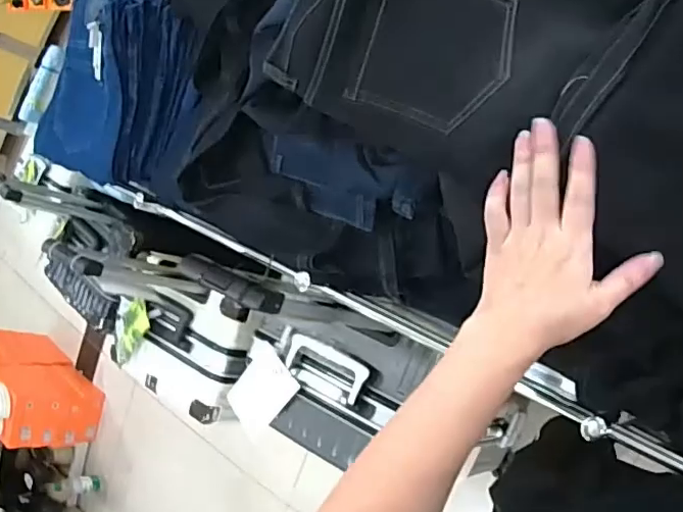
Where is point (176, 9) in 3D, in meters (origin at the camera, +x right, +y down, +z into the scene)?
(-0.280, -0.406, 0.951)

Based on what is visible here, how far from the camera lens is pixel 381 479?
40.9 centimetres

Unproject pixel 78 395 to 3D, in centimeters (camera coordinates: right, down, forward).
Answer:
(-100.5, 47.2, 218.5)

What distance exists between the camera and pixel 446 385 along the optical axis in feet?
1.396

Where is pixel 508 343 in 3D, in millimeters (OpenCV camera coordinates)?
(117, 61, 428)

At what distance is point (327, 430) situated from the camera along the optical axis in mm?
1014

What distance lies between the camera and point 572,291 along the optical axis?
0.440 metres

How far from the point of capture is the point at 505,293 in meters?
0.448

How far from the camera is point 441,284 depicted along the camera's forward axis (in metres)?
0.757

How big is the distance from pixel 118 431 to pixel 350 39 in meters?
1.995

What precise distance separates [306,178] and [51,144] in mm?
581

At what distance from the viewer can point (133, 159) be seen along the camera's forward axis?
40.90 inches

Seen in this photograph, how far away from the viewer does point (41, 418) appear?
6.600ft

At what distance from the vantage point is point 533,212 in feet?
1.514
